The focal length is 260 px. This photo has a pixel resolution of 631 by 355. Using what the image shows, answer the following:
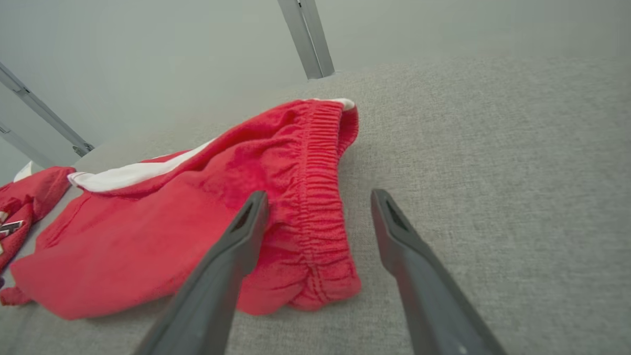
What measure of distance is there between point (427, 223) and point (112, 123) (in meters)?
1.10

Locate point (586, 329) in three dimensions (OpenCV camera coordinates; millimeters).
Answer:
(98, 55, 90)

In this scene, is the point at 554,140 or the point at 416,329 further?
the point at 554,140

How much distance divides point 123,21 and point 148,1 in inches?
4.02

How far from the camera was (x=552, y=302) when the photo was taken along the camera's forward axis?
9.8cm

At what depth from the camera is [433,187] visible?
0.15 meters

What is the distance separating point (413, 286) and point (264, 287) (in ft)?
0.22

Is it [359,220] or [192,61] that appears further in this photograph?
[192,61]

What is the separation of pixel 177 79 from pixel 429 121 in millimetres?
737

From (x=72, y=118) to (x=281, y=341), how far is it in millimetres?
1202

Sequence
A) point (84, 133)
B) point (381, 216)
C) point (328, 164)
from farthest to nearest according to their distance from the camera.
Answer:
point (84, 133), point (328, 164), point (381, 216)

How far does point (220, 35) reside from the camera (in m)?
0.60

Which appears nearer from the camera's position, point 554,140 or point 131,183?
point 554,140

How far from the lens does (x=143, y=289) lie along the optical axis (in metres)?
0.13

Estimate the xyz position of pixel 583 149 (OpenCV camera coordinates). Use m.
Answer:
(0.143, -0.015, 0.136)

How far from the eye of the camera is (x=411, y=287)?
71 mm

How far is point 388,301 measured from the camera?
0.12 meters

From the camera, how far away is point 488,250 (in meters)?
0.12

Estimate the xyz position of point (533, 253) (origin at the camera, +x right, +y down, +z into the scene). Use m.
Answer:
(0.095, 0.033, 0.112)

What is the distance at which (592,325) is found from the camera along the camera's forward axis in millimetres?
90

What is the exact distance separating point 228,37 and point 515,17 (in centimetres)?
59.6

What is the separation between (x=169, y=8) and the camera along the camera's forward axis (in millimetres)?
569

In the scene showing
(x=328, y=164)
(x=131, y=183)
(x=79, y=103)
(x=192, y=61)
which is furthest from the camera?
(x=79, y=103)
